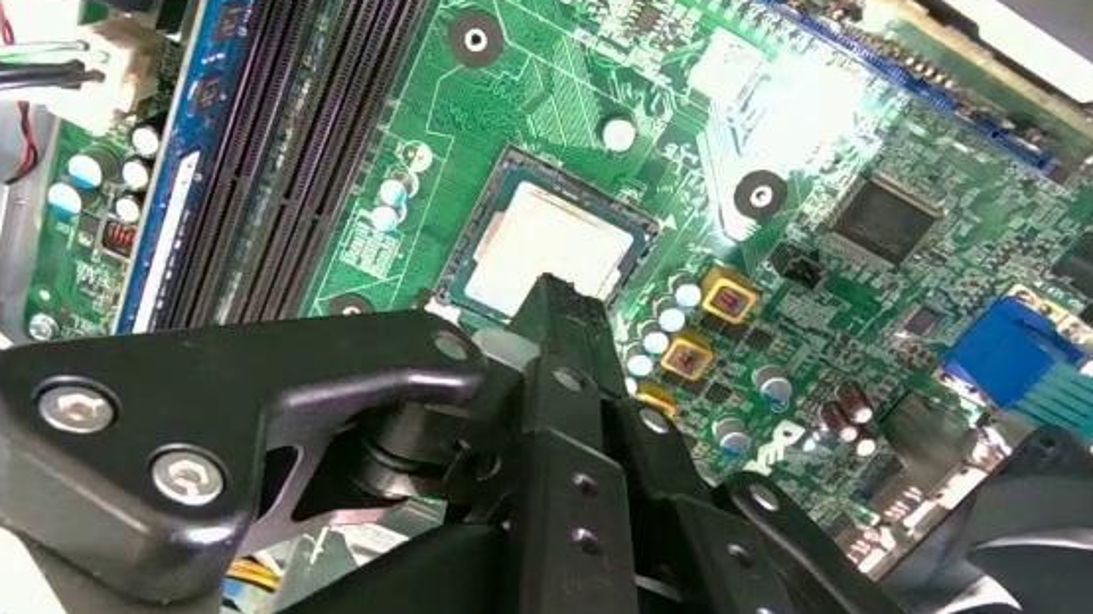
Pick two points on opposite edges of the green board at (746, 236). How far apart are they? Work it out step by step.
Actual size ≈ 15.4 cm
Opposite edges: (396, 87), (962, 328)
Size in pixels = sqrt((962 - 396)^2 + (328 - 87)^2) = 615 px
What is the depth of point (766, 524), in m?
0.11
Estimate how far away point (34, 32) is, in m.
0.18
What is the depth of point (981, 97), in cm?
12.9
